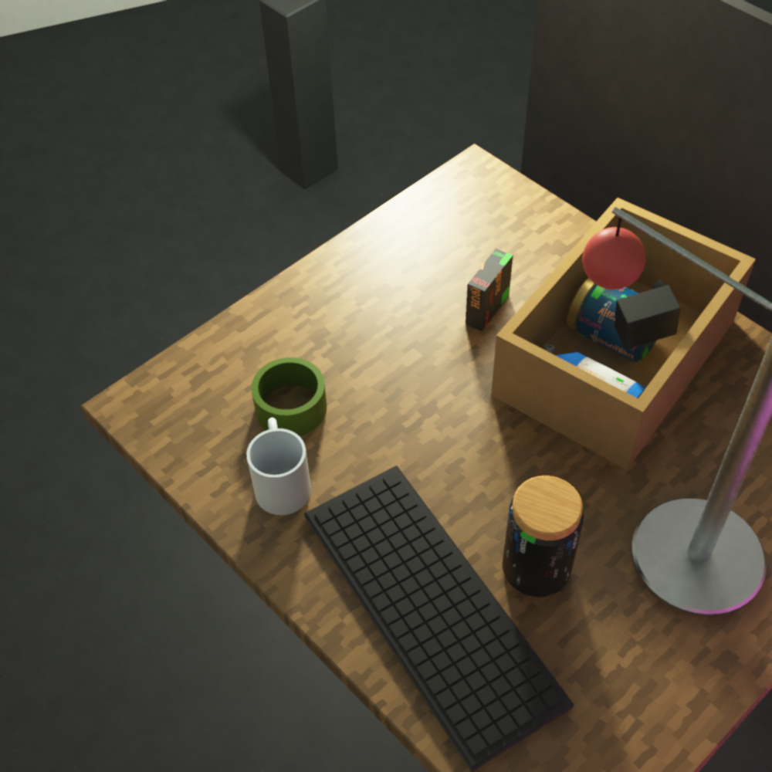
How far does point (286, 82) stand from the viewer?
2.613 m

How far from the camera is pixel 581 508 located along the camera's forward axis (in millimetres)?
1151

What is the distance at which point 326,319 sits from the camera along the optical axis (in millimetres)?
1509

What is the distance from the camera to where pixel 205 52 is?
3234 mm

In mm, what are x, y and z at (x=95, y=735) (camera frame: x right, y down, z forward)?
(-525, 631, 1969)

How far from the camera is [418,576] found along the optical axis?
124.3cm

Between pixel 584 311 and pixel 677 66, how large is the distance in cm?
39.1

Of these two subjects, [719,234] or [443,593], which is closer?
[443,593]

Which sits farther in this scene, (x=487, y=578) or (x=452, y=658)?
(x=487, y=578)

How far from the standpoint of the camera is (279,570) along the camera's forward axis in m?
1.270

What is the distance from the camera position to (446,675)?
1.170m

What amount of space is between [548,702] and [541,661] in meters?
0.048

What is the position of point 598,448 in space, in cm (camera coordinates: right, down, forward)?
(26.4, 7.7, 135.3)

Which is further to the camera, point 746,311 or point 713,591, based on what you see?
point 746,311

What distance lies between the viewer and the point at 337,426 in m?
1.396

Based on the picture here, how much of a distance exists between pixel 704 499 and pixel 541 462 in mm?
199

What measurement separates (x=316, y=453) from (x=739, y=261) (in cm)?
59.4
